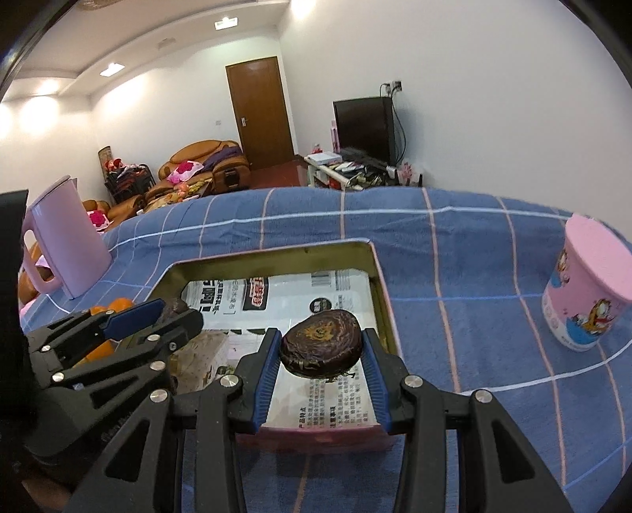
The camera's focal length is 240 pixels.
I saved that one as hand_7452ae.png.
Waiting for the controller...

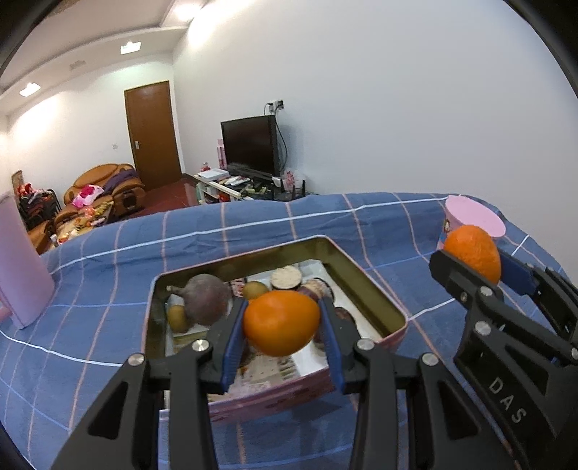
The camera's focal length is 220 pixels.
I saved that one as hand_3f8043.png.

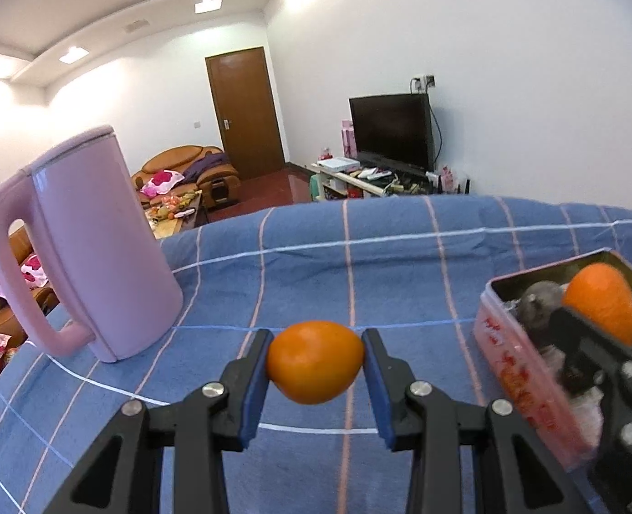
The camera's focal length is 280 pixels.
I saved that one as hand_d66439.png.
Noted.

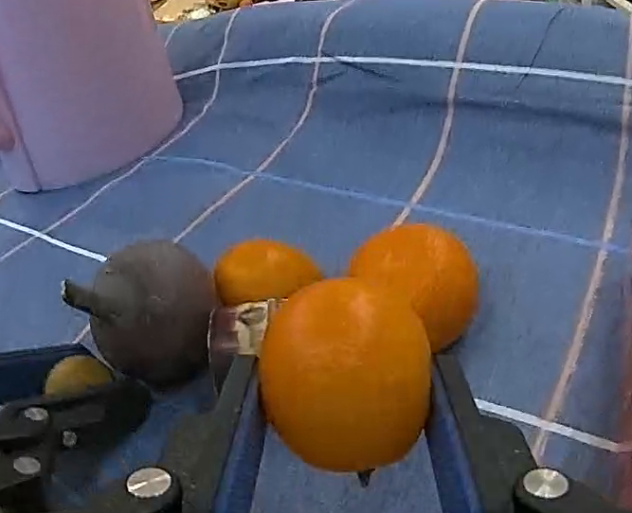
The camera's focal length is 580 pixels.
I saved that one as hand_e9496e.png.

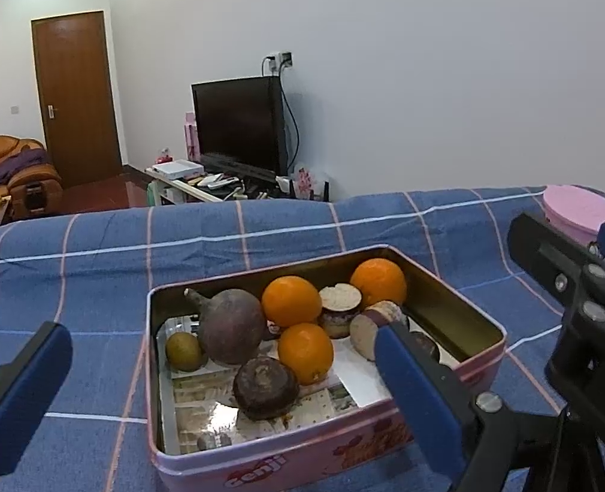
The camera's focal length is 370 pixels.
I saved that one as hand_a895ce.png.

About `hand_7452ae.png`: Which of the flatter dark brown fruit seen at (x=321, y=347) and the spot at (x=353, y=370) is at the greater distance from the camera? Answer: spot at (x=353, y=370)
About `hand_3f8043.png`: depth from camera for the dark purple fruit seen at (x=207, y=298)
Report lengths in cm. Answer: 18.8
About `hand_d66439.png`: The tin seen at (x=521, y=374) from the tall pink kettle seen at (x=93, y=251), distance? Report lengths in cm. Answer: 33.6
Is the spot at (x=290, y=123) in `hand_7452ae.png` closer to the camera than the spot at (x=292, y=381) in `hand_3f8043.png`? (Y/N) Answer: N
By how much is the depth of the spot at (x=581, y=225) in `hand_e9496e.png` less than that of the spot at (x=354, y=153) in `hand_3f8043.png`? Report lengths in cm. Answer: 88.0
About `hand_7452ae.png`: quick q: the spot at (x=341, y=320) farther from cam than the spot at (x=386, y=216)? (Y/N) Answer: N
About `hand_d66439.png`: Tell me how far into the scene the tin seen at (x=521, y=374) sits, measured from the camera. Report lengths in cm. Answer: 12.7
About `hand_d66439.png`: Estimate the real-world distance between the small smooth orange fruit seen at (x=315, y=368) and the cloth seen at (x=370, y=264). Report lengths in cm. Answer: 18.2
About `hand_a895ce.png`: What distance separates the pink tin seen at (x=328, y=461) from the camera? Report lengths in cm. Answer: 15.9
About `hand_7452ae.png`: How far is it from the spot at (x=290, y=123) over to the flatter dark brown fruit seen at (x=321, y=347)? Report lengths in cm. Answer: 455.4
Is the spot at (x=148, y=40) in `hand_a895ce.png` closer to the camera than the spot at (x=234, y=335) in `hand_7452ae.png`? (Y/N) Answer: N
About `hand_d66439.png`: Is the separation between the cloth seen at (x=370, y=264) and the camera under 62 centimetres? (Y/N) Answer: Y
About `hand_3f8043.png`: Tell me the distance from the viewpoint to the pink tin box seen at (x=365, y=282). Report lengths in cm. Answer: 19.6
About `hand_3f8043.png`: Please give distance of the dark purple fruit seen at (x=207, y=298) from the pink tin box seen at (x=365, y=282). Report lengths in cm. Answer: 14.6
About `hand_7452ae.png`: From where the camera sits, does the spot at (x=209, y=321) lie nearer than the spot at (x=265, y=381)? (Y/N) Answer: N
